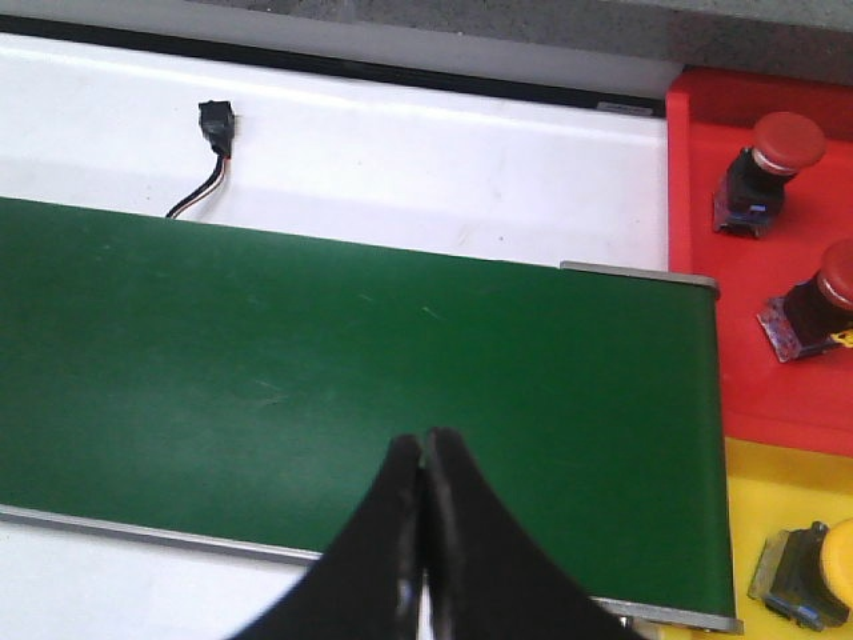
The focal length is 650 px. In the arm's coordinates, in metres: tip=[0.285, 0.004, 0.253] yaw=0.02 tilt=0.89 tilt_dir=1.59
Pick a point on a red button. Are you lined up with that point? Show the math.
Red button: at (789, 139)
Spot straight below the gripper: (441, 600)
Error right in the image ≈ 0.194 m
Error up in the image ≈ 0.224 m
Image right, in the arm's axes = (cos(yaw), sin(yaw)) = (cos(0.02), sin(0.02)) = (1.000, 0.020)
Image up, in the arm's axes = (-sin(yaw), cos(yaw)) = (-0.020, 1.000)
Move = error right * image right + error up * image up = 0.194 * (1.000, 0.020) + 0.224 * (-0.020, 1.000) = (0.190, 0.228) m
Target = tip + move = (0.285, 0.004) + (0.190, 0.228) = (0.475, 0.232) m
Distance to move = sqrt(0.190^2 + 0.228^2) = 0.297 m
Lined up (within 0.02 m)? 0.297 >= 0.02, so no
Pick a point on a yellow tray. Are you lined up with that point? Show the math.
Yellow tray: at (780, 487)
Spot straight below the gripper: (441, 600)
Error right in the image ≈ 0.178 m
Error up in the image ≈ 0.059 m
Image right, in the arm's axes = (cos(yaw), sin(yaw)) = (cos(0.02), sin(0.02)) = (1.000, 0.020)
Image up, in the arm's axes = (-sin(yaw), cos(yaw)) = (-0.020, 1.000)
Move = error right * image right + error up * image up = 0.178 * (1.000, 0.020) + 0.059 * (-0.020, 1.000) = (0.177, 0.063) m
Target = tip + move = (0.285, 0.004) + (0.177, 0.063) = (0.462, 0.067) m
Distance to move = sqrt(0.177^2 + 0.063^2) = 0.188 m
Lined up (within 0.02 m)? 0.188 >= 0.02, so no
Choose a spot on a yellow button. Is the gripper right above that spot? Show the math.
Yellow button: at (836, 554)
Spot straight below the gripper: (441, 600)
Error right in the image ≈ 0.157 m
Error up in the image ≈ 0.015 m
Image right, in the arm's axes = (cos(yaw), sin(yaw)) = (cos(0.02), sin(0.02)) = (1.000, 0.020)
Image up, in the arm's axes = (-sin(yaw), cos(yaw)) = (-0.020, 1.000)
Move = error right * image right + error up * image up = 0.157 * (1.000, 0.020) + 0.015 * (-0.020, 1.000) = (0.157, 0.018) m
Target = tip + move = (0.285, 0.004) + (0.157, 0.018) = (0.442, 0.022) m
Distance to move = sqrt(0.157^2 + 0.018^2) = 0.158 m
Lined up (within 0.02 m)? 0.158 >= 0.02, so no
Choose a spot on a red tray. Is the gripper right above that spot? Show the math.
Red tray: at (795, 403)
Spot straight below the gripper: (441, 600)
Error right in the image ≈ 0.198 m
Error up in the image ≈ 0.105 m
Image right, in the arm's axes = (cos(yaw), sin(yaw)) = (cos(0.02), sin(0.02)) = (1.000, 0.020)
Image up, in the arm's axes = (-sin(yaw), cos(yaw)) = (-0.020, 1.000)
Move = error right * image right + error up * image up = 0.198 * (1.000, 0.020) + 0.105 * (-0.020, 1.000) = (0.196, 0.109) m
Target = tip + move = (0.285, 0.004) + (0.196, 0.109) = (0.481, 0.113) m
Distance to move = sqrt(0.196^2 + 0.109^2) = 0.224 m
Lined up (within 0.02 m)? 0.224 >= 0.02, so no
